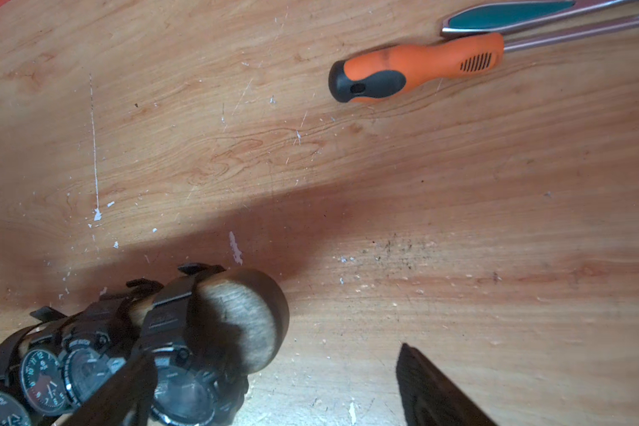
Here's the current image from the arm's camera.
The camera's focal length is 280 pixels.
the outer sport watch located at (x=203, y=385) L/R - Left.
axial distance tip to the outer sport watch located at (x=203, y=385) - 2 cm.
